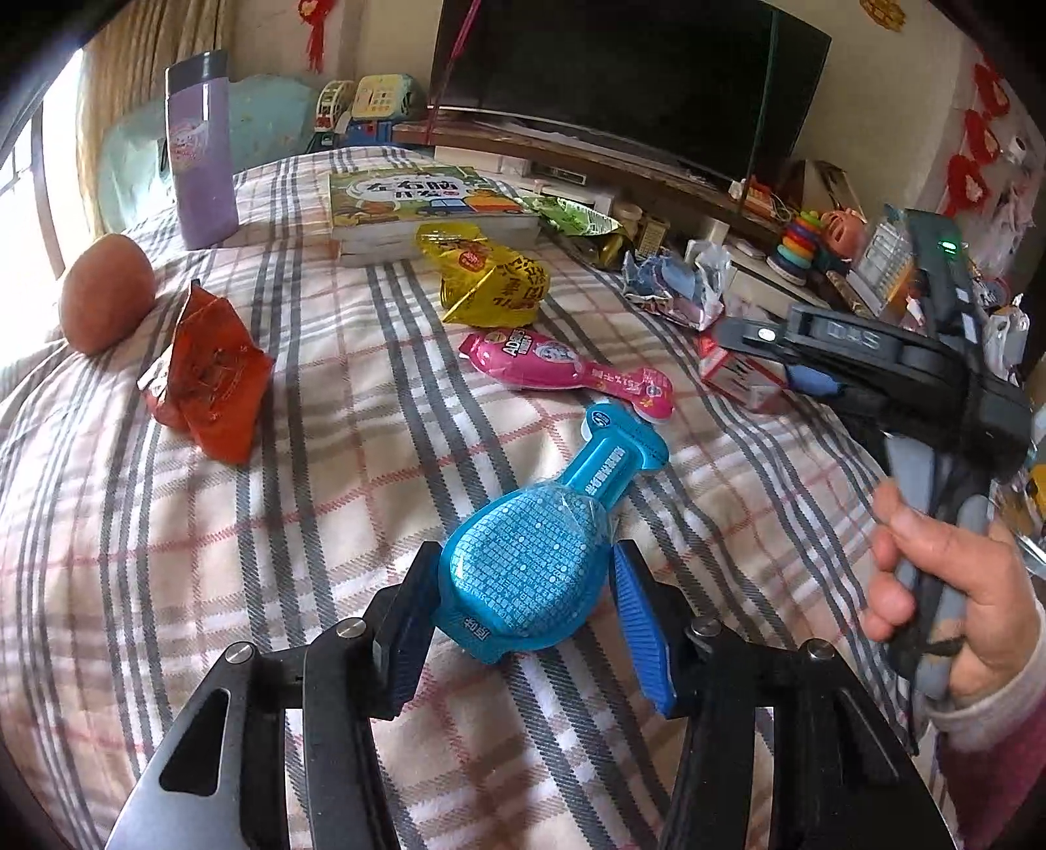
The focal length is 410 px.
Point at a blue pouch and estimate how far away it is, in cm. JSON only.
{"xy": [521, 571], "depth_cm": 10.4}
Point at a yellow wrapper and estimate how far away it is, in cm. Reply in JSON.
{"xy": [491, 288], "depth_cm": 19.0}
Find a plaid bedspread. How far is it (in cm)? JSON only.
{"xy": [524, 742], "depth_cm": 10.1}
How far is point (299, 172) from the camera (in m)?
0.365
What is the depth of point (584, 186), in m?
1.073
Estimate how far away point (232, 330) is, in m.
0.140
